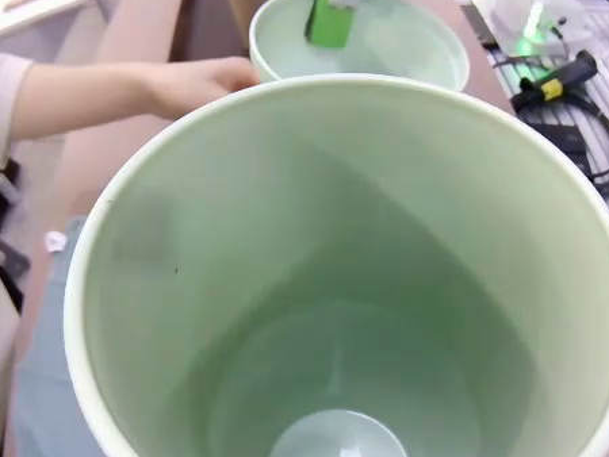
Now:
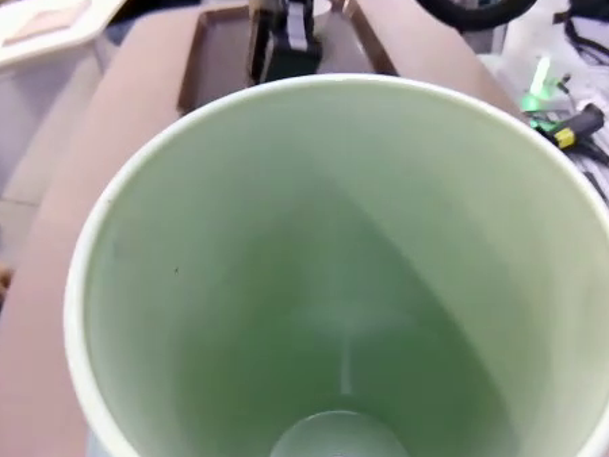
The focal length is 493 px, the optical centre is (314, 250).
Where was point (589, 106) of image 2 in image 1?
[582, 53]
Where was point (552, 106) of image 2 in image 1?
[546, 50]
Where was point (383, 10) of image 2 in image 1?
out of view
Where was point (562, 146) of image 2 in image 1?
[550, 98]
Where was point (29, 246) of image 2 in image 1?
[42, 235]
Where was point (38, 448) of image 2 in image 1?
[63, 415]
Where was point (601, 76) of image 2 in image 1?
[601, 14]
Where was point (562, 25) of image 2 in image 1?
out of view
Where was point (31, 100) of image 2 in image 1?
[44, 35]
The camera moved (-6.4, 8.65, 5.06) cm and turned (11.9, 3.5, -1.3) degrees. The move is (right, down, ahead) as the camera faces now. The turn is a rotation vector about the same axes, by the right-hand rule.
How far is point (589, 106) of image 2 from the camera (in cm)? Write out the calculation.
In image 1: (582, 53)
Lens distortion: too large to triangulate
Depth by eye ≈ 78.9 cm
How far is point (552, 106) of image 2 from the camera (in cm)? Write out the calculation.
In image 1: (546, 50)
Lens distortion: too large to triangulate
Depth by eye ≈ 85.5 cm
